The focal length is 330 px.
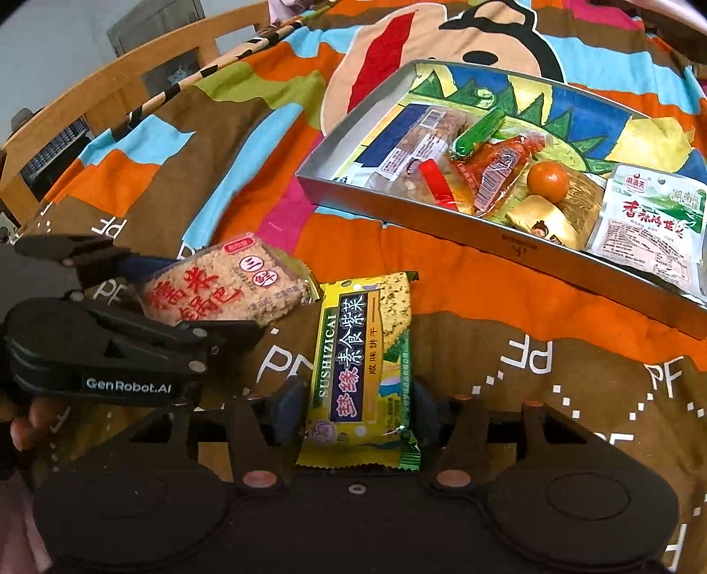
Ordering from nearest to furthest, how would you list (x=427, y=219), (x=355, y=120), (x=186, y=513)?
1. (x=186, y=513)
2. (x=427, y=219)
3. (x=355, y=120)

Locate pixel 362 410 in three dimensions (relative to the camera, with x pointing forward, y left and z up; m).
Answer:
(0.134, -0.002, -0.044)

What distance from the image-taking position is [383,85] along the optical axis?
312mm

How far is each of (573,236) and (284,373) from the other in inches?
8.11

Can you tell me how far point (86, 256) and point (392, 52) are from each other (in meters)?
0.430

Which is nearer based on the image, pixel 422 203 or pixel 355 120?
pixel 422 203

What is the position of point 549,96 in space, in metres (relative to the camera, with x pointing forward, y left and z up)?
(0.274, -0.219, 0.238)

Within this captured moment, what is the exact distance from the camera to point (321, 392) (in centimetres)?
14.2

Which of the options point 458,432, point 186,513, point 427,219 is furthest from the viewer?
point 427,219

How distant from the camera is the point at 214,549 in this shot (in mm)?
36

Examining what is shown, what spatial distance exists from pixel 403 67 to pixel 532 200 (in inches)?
10.02

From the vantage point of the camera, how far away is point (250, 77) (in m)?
0.358

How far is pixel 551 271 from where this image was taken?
0.627 feet

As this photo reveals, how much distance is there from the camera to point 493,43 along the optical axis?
31.6 centimetres

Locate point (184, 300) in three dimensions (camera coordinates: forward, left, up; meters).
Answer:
(0.179, 0.103, 0.002)

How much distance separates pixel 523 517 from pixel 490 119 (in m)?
0.311

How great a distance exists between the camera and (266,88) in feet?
1.136

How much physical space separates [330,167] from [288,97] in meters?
0.147

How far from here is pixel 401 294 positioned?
6.44 inches

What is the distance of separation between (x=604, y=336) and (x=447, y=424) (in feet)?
0.486

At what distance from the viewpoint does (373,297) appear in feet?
0.548

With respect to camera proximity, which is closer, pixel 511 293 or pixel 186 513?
pixel 186 513

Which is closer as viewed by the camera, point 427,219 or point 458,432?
point 458,432
